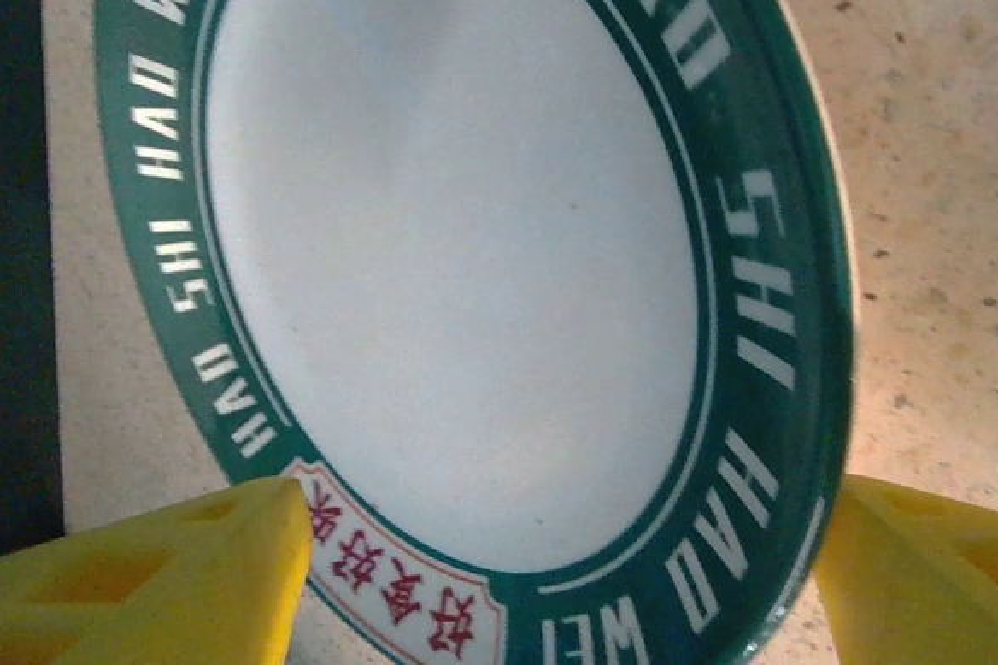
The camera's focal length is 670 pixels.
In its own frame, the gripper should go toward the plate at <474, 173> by two centimetres to the left and three centimetres up.
